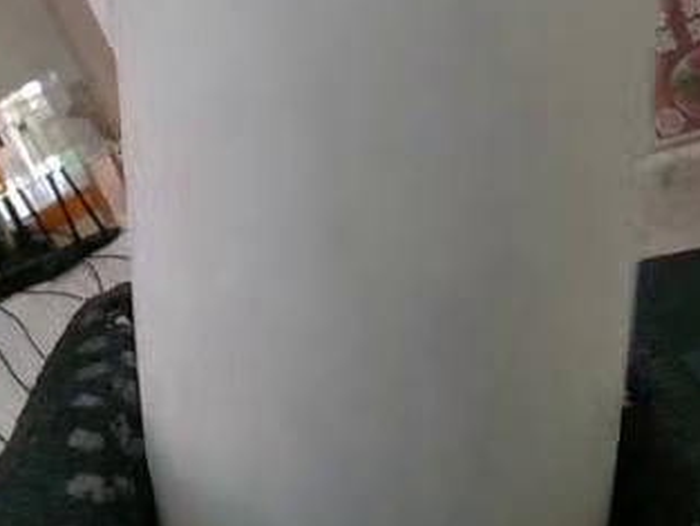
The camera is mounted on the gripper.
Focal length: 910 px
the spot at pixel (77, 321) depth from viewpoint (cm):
8
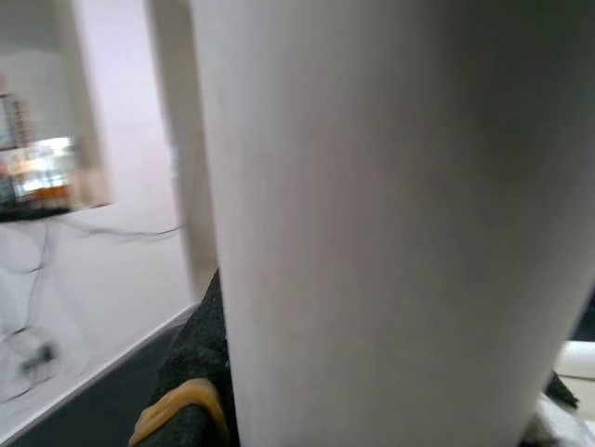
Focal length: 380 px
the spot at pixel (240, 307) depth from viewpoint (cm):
6
